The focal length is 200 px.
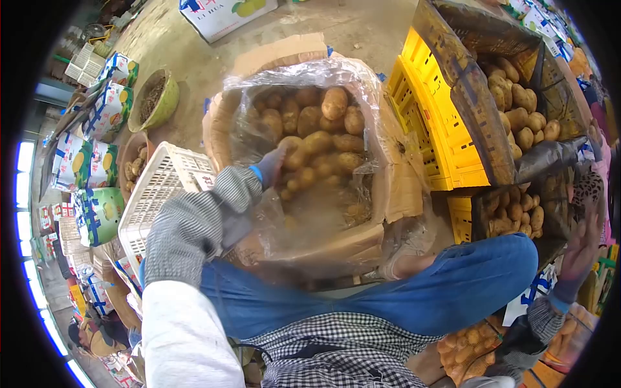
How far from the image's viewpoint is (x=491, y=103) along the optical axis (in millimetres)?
203

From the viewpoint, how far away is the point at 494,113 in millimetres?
205

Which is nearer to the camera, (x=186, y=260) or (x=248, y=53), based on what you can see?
(x=186, y=260)

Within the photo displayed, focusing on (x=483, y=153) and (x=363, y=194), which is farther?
(x=363, y=194)

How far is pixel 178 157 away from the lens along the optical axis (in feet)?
1.502

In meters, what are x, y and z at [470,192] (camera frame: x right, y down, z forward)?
(0.434, -0.005, 0.467)

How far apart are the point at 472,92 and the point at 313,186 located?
487 millimetres

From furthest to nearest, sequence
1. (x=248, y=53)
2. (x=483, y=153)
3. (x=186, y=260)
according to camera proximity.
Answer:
(x=248, y=53) → (x=483, y=153) → (x=186, y=260)

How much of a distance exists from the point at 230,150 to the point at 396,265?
0.573 meters

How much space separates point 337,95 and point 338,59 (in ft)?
0.373

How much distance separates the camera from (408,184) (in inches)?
16.81

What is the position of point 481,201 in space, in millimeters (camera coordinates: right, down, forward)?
(431, 20, 412)

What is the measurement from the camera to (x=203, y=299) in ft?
0.603

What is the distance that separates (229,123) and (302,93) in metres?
0.244

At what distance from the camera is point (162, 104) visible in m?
0.656

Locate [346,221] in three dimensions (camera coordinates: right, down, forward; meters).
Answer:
(0.069, 0.077, 0.556)

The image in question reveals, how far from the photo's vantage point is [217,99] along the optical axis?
1.478 feet

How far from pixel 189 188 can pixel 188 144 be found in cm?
51.2

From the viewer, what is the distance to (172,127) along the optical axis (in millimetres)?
816

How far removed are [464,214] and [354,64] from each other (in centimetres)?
57.1

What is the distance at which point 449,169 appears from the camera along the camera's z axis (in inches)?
16.29

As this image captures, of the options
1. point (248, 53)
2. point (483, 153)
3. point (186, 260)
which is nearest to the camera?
point (186, 260)
